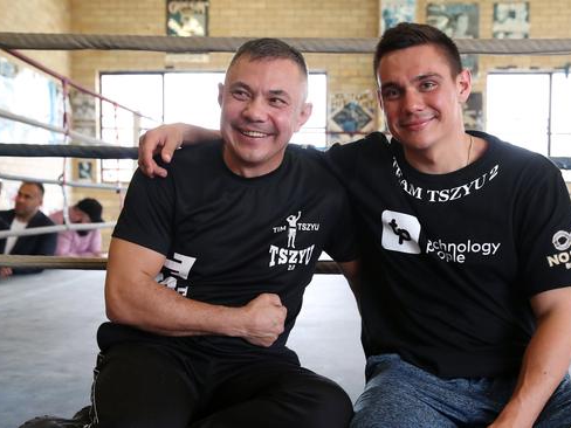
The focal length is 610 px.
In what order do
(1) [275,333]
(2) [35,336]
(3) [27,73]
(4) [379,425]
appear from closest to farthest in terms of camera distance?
(4) [379,425]
(1) [275,333]
(2) [35,336]
(3) [27,73]

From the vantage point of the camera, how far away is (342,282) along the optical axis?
3.85 m

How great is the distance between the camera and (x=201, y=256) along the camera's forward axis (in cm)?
125

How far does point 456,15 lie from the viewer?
8109 millimetres

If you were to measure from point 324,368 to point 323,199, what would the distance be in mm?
749

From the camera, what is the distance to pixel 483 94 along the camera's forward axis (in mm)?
8140

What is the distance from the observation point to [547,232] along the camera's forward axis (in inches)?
44.5

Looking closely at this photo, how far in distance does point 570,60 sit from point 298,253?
801 centimetres

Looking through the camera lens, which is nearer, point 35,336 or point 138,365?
point 138,365

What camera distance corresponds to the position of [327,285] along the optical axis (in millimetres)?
3668

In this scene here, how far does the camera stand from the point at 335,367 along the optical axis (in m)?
1.85

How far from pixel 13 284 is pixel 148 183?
9.71 feet

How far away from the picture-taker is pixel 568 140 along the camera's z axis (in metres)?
8.10

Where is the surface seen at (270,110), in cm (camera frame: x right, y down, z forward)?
(-3, -21, 121)

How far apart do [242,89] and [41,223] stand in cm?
374

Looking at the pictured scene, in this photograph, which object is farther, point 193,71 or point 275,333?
point 193,71

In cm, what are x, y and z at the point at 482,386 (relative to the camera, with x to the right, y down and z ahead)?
(38, 33, 116)

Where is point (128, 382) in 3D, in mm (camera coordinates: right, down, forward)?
(-276, 297, 1087)

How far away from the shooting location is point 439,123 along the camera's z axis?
1166 mm

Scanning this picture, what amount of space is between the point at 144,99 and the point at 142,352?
7.95 m

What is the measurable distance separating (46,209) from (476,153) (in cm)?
726

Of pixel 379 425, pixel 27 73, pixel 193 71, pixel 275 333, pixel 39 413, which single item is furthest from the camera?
pixel 193 71
